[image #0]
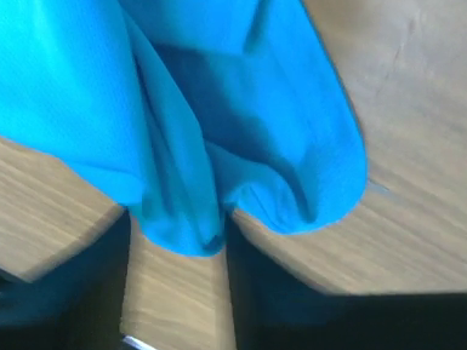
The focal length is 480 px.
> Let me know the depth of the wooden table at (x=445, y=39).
157 millimeters
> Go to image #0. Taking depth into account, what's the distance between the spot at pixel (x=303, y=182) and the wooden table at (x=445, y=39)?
73 millimeters
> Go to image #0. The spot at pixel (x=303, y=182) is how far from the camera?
196 millimeters
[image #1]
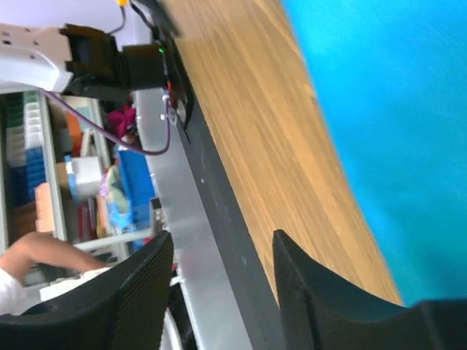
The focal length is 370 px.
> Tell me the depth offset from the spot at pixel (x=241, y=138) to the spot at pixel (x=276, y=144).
-66 millimeters
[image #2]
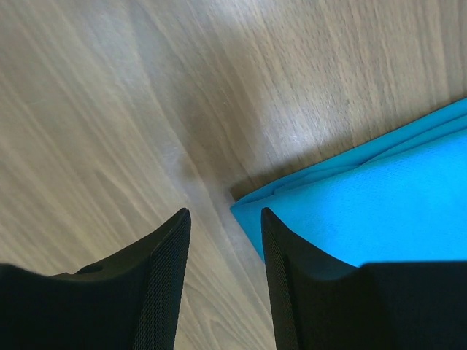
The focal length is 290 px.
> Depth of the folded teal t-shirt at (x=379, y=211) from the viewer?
165 millimeters
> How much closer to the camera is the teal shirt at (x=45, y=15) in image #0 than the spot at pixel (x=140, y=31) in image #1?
477 millimeters
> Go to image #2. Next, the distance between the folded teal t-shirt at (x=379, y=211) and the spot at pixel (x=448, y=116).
63 millimeters
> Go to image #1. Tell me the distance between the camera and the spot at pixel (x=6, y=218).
1998 millimeters
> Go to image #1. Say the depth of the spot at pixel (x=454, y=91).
132 millimeters
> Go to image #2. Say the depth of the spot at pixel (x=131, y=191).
178 millimeters
